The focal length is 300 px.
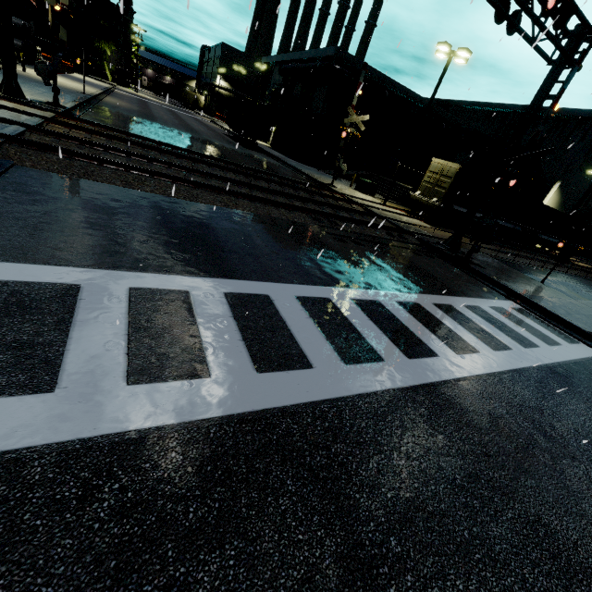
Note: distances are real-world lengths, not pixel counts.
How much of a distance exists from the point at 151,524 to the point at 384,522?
6.26 feet

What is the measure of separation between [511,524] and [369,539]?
1.67m

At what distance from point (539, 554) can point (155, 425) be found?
3801 mm

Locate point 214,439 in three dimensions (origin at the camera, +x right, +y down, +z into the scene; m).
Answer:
(-0.76, 1.34, 2.75)

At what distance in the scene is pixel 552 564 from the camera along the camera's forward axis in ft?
9.04

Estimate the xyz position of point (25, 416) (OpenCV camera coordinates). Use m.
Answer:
(-2.21, 0.99, 2.42)

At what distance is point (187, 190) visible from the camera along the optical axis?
9328mm

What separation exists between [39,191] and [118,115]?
63.1ft

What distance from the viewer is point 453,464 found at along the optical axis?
340cm

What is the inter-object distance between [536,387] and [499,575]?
170 inches

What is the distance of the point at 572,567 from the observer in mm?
2793

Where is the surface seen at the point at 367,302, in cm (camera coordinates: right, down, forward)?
(159, 15, 656)

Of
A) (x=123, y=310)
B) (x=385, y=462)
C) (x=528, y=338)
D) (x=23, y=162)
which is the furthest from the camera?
(x=528, y=338)

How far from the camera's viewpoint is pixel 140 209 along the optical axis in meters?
7.02

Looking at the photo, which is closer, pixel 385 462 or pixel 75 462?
pixel 75 462

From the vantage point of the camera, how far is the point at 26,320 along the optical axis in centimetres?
324

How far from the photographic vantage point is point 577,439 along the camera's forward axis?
4.61 metres

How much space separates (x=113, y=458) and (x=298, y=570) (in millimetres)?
1636

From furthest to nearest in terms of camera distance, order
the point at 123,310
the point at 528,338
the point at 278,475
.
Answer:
the point at 528,338, the point at 123,310, the point at 278,475

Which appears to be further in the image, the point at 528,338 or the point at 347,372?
the point at 528,338

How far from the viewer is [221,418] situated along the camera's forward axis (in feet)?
9.74

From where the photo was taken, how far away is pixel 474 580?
7.98 feet

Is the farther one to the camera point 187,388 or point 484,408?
point 484,408
